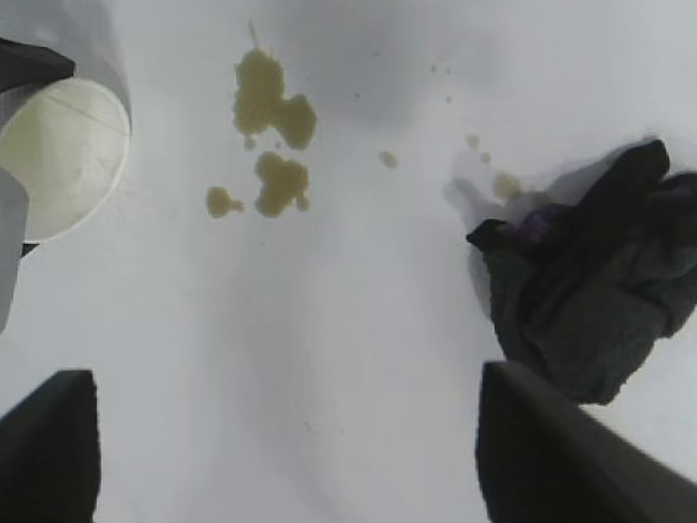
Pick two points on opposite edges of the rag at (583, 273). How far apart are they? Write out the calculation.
Real size ≈ 9.3 cm
Endpoints: (504, 353), (685, 172)
Size in the image = √((685 - 504)² + (353 - 172)²) = 256 px
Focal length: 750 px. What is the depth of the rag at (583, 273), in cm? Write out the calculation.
Distance = focal length × real size / size in the image = 750 × 9.3 / 256 = 27.2 cm
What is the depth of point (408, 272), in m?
0.337
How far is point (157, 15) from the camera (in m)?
0.371
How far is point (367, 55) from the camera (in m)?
0.327
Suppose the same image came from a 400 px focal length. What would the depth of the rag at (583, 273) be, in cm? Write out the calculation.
Distance = focal length × real size / size in the image = 400 × 9.3 / 256 = 14.5 cm
